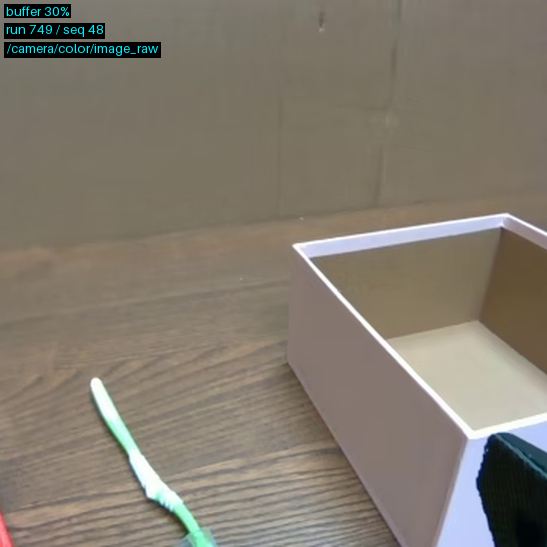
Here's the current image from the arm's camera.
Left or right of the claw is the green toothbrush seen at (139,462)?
Left for the green toothbrush seen at (139,462).
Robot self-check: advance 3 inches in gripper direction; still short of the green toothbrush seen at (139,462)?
Yes.
